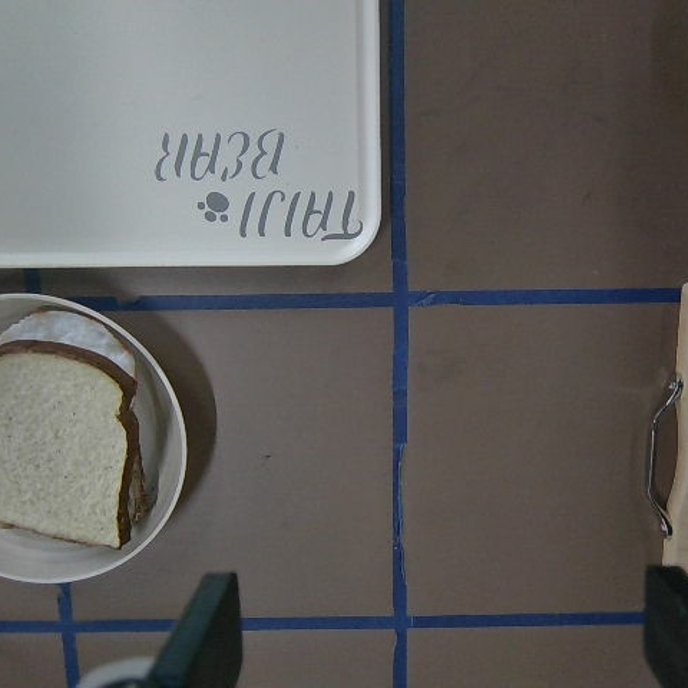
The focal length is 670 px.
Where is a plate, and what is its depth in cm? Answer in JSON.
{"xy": [20, 555], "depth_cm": 46.1}
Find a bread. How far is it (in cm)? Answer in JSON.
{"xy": [52, 450], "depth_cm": 42.2}
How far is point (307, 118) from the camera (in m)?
0.424
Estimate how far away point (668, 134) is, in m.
0.429
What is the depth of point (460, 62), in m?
0.421
